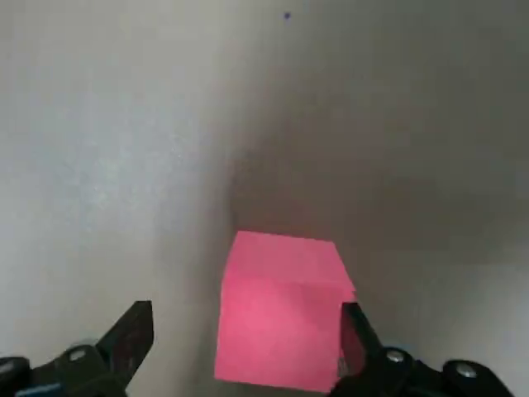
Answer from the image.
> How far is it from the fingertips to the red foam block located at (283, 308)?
1.8 centimetres
